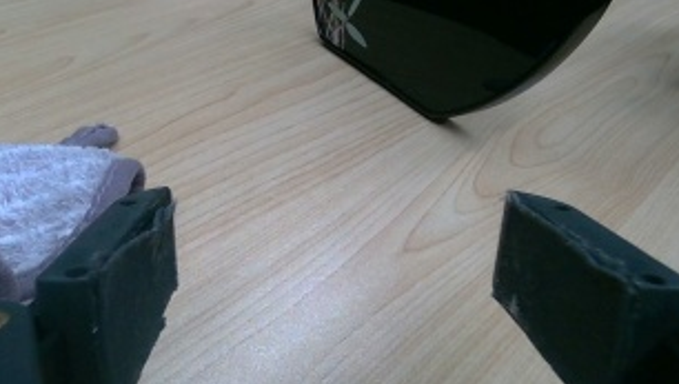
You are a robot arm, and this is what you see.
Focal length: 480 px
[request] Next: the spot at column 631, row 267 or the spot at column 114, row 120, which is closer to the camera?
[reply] spot at column 631, row 267
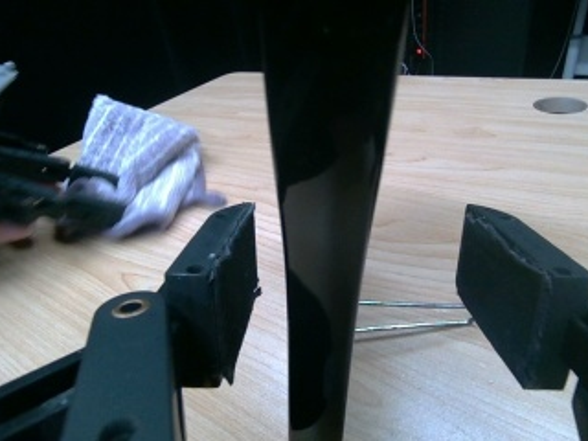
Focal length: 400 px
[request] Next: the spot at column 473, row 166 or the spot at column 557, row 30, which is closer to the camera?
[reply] spot at column 473, row 166
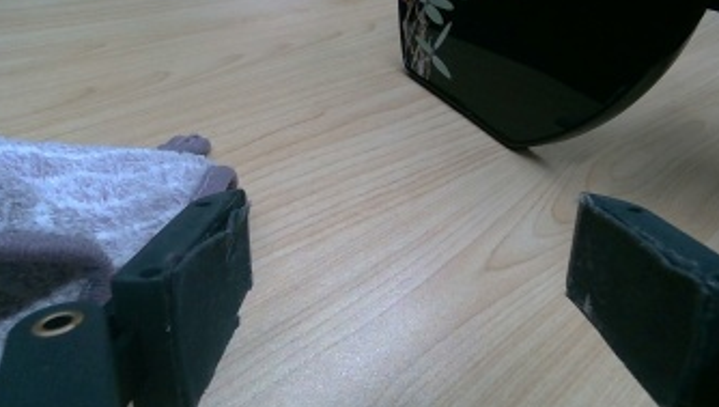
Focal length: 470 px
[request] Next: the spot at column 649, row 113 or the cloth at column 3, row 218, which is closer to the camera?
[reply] cloth at column 3, row 218
